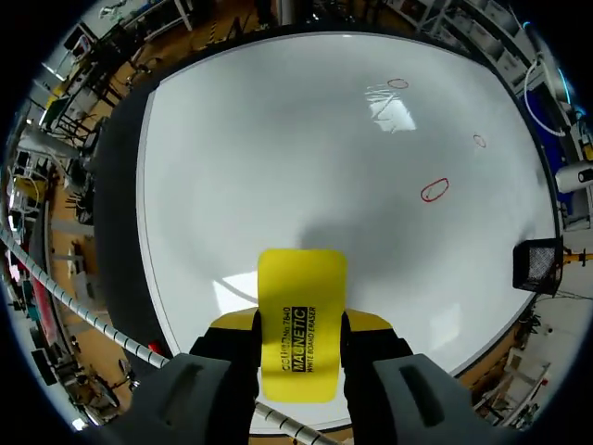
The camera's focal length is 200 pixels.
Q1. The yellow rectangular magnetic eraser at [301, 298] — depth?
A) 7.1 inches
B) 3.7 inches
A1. B)

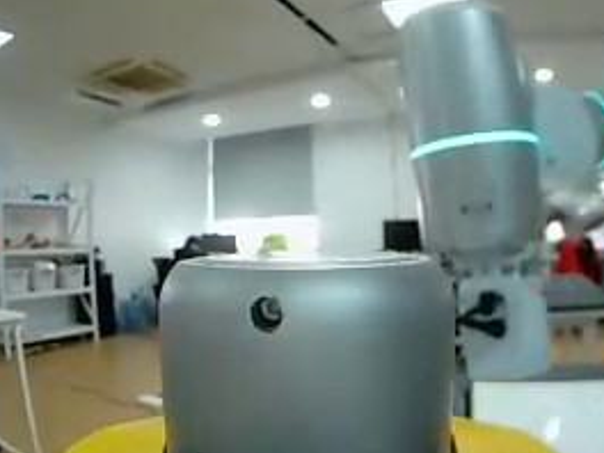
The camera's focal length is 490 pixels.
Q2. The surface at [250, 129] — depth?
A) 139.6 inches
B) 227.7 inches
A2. B)

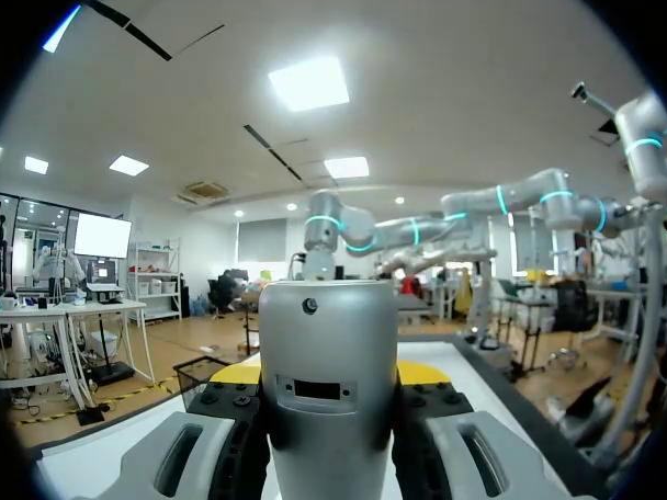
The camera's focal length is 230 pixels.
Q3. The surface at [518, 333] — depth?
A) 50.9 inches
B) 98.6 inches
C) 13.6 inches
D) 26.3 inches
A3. B)

